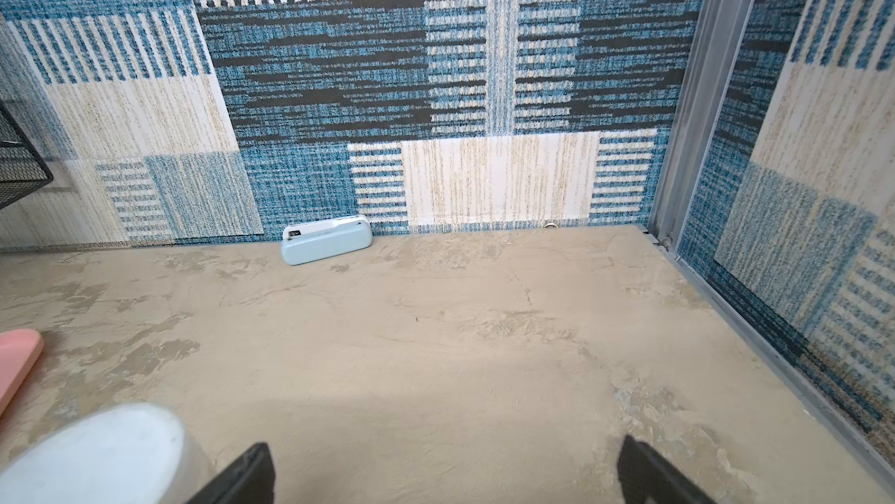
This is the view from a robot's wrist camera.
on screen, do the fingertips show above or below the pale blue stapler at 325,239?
below
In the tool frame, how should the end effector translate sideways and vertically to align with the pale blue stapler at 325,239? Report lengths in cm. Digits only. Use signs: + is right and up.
[-15.1, -7.8]
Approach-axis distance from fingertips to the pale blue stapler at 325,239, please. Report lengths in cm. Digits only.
33.3
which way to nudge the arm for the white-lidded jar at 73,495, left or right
left
